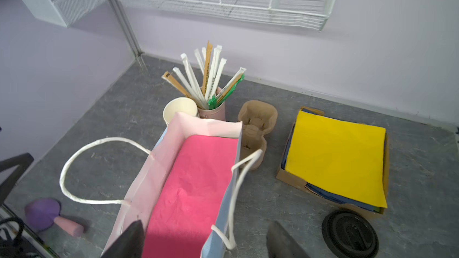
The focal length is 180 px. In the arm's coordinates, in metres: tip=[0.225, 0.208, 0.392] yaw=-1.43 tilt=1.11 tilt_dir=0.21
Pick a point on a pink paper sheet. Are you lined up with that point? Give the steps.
Pink paper sheet: pixel (186, 209)
Spot straight below the gripper: (219, 253)
Gap right in the image: about -0.048 m
Gap up in the image: about 0.053 m
Image right, in the arm's axes = (cos(yaw), sin(yaw)) = (cos(-1.43), sin(-1.43)) = (0.140, -0.990)
Image up, in the arm's axes = (-sin(yaw), cos(yaw)) = (0.990, 0.140)
Move = gap right * image right + gap up * image up = -0.048 * (0.140, -0.990) + 0.053 * (0.990, 0.140) = (0.046, 0.055) m
Target = tip + move = (0.225, 0.208) + (0.046, 0.055) = (0.271, 0.263) m
Distance to move = sqrt(0.046^2 + 0.055^2) = 0.072 m
Lined up (within 0.02 m)? 0.072 >= 0.02, so no
